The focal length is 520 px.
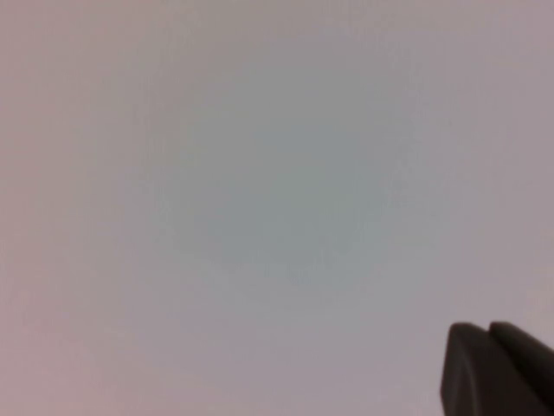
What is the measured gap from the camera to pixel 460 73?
38.7cm

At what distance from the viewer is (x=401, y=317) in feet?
1.374

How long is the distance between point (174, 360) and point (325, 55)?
0.273 metres

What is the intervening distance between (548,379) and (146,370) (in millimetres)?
394

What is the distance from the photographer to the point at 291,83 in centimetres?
39.5

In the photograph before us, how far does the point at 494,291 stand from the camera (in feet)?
1.339

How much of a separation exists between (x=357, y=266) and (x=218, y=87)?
6.98 inches

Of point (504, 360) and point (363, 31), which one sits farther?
point (363, 31)

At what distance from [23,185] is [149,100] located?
0.408ft

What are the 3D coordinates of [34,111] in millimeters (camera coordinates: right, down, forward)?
(-184, -80, 411)

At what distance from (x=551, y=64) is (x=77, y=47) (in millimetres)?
352

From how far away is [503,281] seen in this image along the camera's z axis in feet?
1.334

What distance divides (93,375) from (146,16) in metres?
0.295

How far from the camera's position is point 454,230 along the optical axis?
40.5 cm

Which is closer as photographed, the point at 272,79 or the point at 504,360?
the point at 504,360

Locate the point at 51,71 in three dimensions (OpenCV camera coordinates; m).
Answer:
(-0.168, -0.109, 0.405)

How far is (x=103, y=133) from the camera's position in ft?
1.345

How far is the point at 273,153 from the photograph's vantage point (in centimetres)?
40.5

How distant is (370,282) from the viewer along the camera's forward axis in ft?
1.368

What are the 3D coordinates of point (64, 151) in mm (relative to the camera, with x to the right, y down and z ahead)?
(-162, -49, 414)

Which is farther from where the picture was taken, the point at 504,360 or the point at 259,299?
the point at 259,299
